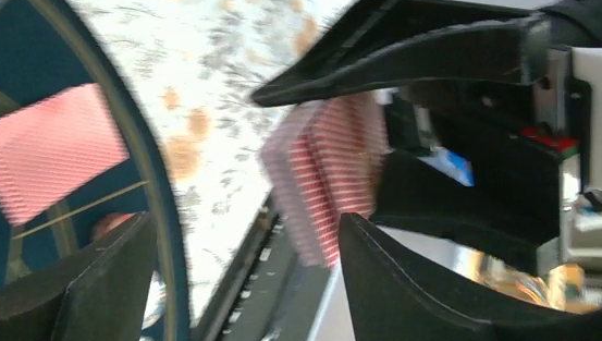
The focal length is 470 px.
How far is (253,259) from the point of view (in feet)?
1.57

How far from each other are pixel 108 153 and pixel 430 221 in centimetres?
23.7

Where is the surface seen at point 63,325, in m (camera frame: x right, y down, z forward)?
(-0.039, 0.026, 0.074)

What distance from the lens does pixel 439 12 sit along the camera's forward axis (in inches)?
7.51

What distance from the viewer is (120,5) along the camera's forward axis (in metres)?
0.37

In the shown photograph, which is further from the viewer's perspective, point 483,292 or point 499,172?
point 499,172

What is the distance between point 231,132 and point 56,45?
0.631 feet

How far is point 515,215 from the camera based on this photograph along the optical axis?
0.691 feet

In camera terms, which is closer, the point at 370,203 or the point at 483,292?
the point at 483,292

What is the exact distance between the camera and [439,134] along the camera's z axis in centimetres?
23.1

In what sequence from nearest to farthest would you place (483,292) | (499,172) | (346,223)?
(483,292) < (346,223) < (499,172)

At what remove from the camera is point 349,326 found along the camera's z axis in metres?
0.61

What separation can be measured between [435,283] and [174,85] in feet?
1.19

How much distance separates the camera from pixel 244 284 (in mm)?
465

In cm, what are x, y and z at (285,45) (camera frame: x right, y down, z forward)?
(-1.9, -15.1, 56.3)

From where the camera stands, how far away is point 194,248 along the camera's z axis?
16.23 inches

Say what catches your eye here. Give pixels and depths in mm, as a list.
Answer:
- deck [331,175]: 201 mm

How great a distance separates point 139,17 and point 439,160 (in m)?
0.28
